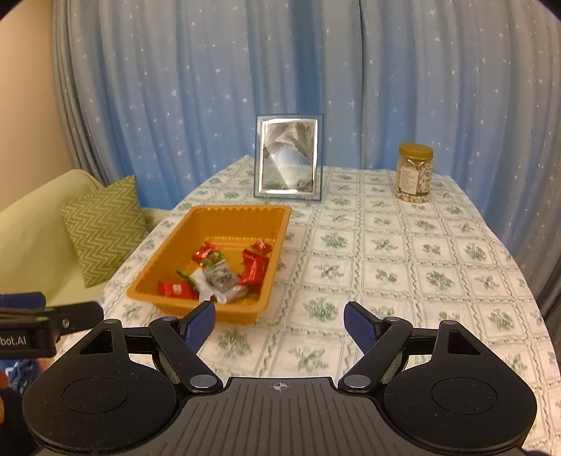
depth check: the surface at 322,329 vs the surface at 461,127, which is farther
the surface at 461,127
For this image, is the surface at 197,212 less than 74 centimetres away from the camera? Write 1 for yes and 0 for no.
1
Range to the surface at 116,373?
5.3 centimetres
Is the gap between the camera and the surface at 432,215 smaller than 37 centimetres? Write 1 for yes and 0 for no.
0
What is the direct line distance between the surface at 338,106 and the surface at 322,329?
70.1 centimetres
